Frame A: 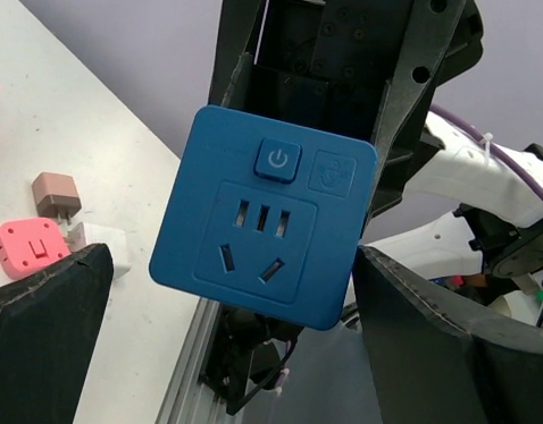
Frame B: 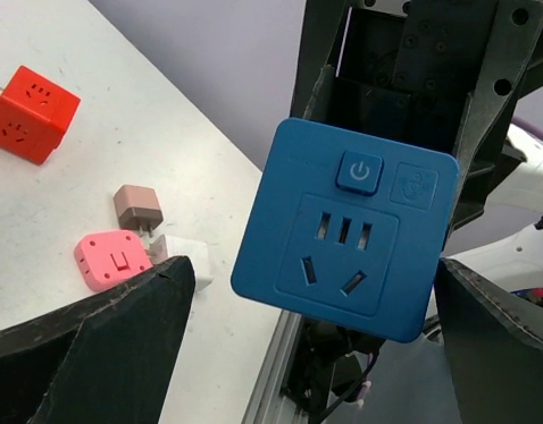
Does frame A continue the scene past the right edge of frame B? yes
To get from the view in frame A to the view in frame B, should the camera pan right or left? left
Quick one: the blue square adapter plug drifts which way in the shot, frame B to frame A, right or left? left
